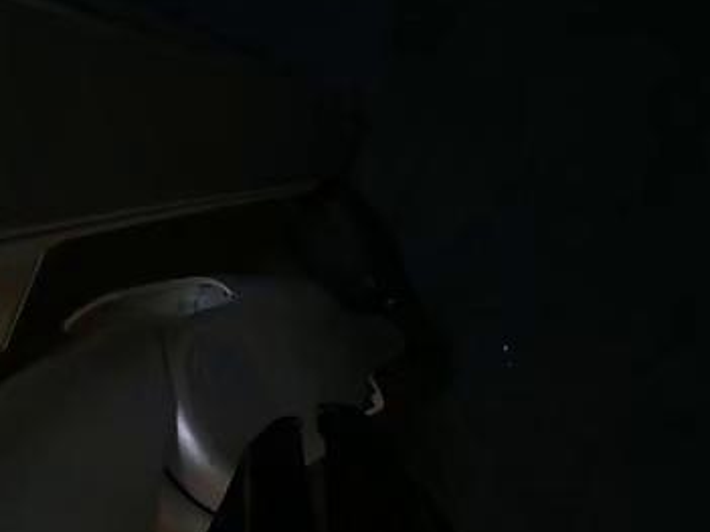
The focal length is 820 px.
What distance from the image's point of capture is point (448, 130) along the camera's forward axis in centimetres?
63.3

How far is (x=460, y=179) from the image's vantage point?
63.6 centimetres

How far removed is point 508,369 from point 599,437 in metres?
0.084

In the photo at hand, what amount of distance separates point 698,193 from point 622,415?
0.560 ft

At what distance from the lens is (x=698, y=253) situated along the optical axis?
2.052 feet

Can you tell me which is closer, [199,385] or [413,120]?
[199,385]

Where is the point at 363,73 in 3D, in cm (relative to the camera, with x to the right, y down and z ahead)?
(0.5, -14.6, 63.7)

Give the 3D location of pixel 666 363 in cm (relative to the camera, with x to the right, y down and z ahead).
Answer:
(22.6, 7.2, 63.4)

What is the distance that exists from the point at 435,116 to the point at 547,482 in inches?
11.55

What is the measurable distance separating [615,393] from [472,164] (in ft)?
0.662

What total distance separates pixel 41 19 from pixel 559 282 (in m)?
0.510

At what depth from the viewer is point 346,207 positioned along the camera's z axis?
64.9cm

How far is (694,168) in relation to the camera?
61.9 centimetres

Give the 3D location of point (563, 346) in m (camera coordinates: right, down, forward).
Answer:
(0.154, 0.062, 0.642)

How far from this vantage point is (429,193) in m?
0.638

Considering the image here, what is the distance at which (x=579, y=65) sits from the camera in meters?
0.620

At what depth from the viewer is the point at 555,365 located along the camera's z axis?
0.644m

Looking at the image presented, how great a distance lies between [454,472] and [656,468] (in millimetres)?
147

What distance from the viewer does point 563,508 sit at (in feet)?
2.140

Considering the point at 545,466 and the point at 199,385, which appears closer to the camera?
the point at 199,385
